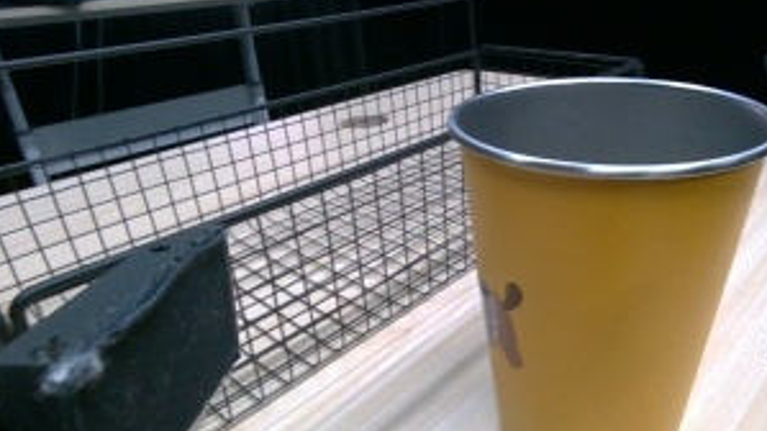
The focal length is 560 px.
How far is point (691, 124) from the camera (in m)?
0.170
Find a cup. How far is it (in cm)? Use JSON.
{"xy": [609, 286], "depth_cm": 12.9}
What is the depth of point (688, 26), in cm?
133.0
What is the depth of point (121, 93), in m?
1.971
